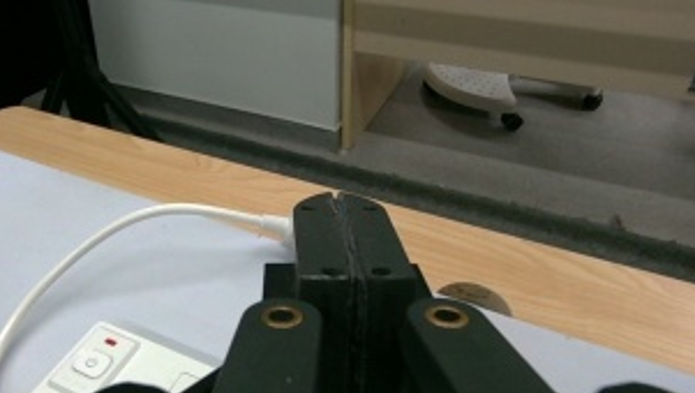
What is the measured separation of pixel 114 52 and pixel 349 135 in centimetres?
88.7

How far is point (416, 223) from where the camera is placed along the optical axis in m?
0.404

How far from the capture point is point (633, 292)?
1.158 ft

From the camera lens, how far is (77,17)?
4.076ft

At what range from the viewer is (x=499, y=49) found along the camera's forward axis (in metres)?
1.337

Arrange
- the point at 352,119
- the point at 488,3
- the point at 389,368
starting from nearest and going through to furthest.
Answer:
1. the point at 389,368
2. the point at 488,3
3. the point at 352,119

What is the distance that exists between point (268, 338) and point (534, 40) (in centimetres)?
137.6

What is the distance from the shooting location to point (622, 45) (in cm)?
123.2

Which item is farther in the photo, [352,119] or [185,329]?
[352,119]

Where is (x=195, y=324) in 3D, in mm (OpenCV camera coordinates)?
(-90, 76, 288)

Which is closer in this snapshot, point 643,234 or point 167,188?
point 167,188

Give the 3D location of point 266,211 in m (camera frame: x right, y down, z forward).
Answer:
(-0.067, 0.012, 0.409)

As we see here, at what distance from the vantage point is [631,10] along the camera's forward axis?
1189 millimetres

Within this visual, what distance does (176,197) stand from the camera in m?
0.419

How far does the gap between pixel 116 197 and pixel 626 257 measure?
1.248 metres

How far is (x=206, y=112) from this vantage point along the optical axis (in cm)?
170.4

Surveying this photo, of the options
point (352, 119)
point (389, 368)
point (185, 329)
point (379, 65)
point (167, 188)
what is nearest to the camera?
point (389, 368)

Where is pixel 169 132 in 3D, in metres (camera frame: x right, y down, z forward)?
(-0.618, -0.221, 1.689)

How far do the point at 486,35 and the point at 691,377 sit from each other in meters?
1.175

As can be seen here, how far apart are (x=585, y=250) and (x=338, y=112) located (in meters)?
0.763

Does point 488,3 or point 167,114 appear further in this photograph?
point 167,114

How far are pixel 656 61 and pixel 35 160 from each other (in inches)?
50.78

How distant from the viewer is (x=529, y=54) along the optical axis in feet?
4.329
